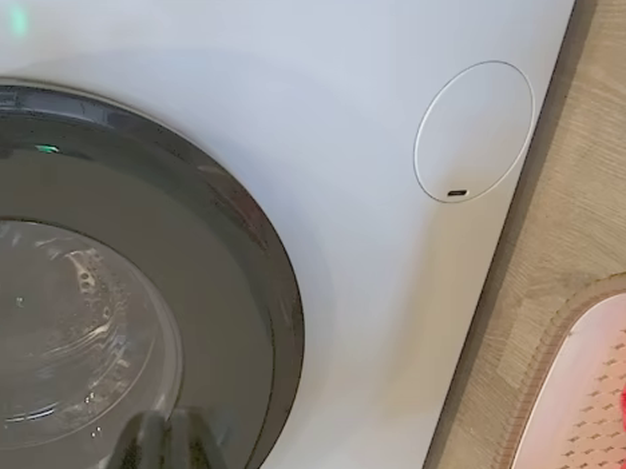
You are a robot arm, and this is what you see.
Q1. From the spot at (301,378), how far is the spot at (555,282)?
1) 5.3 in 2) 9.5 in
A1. 2

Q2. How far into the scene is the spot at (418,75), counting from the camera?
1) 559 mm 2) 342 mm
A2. 1

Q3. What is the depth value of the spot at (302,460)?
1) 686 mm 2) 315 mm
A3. 1

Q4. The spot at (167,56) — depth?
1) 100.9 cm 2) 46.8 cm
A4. 2

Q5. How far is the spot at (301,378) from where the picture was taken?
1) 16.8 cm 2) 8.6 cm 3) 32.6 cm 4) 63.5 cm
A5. 4

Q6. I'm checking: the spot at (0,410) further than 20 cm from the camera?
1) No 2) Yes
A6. 2

